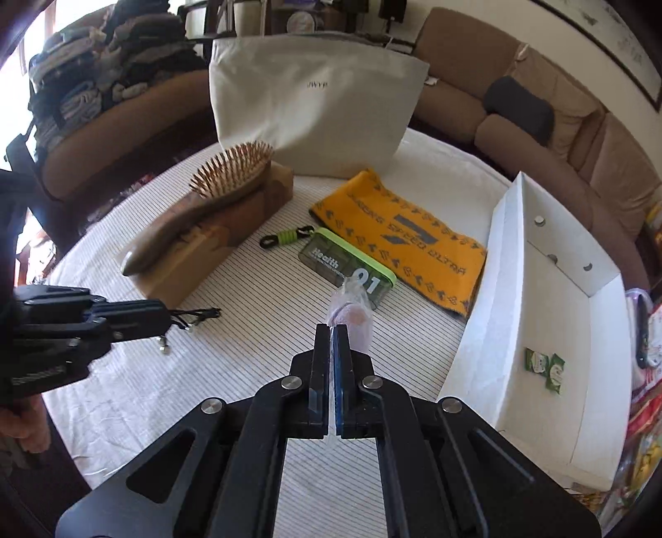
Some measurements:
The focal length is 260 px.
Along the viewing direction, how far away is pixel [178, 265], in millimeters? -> Looks like 210 mm.
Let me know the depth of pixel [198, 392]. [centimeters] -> Depth: 19.3 cm.
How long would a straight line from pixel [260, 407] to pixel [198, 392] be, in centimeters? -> Best guess: 17.8 cm.
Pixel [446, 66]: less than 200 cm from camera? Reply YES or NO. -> YES
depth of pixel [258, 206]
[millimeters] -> 279 mm from the camera.
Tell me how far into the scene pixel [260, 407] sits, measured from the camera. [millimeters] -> It's 65 mm away.
